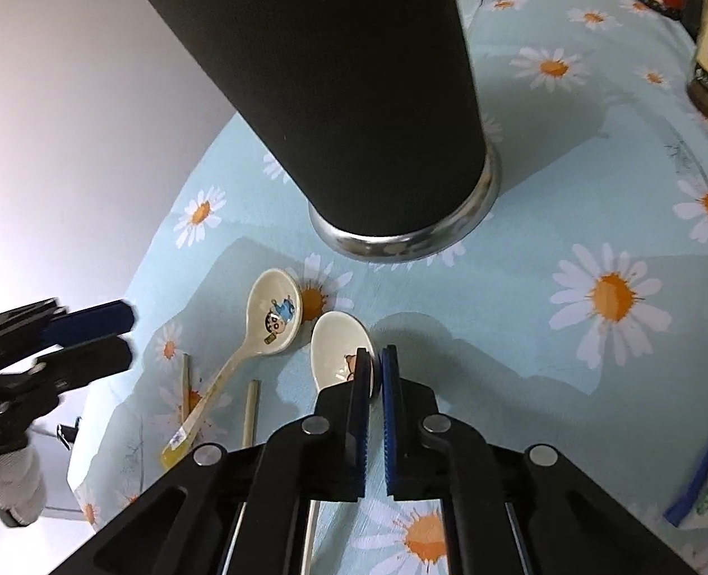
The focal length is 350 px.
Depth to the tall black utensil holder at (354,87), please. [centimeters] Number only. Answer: 9.5
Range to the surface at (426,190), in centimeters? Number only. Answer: 14.6
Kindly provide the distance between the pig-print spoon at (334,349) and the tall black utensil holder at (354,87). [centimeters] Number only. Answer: 10.3
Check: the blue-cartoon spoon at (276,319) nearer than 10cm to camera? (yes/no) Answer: no
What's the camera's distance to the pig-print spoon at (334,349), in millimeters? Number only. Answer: 146
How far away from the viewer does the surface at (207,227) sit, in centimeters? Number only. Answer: 25.6
